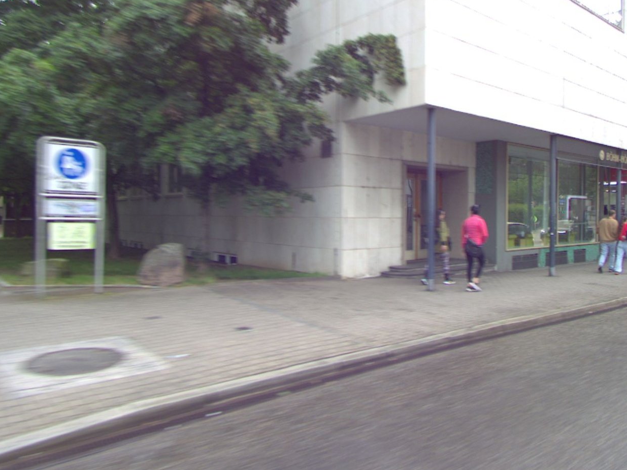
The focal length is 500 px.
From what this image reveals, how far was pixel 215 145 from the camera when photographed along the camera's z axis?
29.0ft

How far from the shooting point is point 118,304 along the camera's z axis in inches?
291

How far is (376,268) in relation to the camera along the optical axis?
12.0 meters

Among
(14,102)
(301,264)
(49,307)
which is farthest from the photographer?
(301,264)

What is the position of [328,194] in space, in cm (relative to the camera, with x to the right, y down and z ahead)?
(35, -92, 1181)

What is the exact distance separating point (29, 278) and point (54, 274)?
39cm

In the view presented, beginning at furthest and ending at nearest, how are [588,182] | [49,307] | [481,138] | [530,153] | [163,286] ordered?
[588,182] → [530,153] → [481,138] → [163,286] → [49,307]

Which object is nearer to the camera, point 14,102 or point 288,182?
point 14,102

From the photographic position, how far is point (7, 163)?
12.0 m

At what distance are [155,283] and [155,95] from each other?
3.55 m

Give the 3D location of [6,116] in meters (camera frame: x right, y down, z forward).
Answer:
(-6.89, -2.57, 11.53)

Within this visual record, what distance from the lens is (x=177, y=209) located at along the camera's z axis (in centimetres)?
1856

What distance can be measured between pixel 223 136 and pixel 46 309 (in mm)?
3734

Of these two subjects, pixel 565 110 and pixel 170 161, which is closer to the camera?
pixel 170 161

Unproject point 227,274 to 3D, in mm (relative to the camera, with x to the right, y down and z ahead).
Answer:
(-1845, 814, 11016)

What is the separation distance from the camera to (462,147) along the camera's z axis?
1400 cm

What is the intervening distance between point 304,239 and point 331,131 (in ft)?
9.22

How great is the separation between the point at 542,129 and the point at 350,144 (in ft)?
16.6

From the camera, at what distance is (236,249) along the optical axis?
15.2 metres

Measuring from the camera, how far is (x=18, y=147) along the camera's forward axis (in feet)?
35.9

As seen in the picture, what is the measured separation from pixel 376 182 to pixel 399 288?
318cm

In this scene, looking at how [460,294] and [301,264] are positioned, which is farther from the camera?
[301,264]

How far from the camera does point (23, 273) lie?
9448 mm
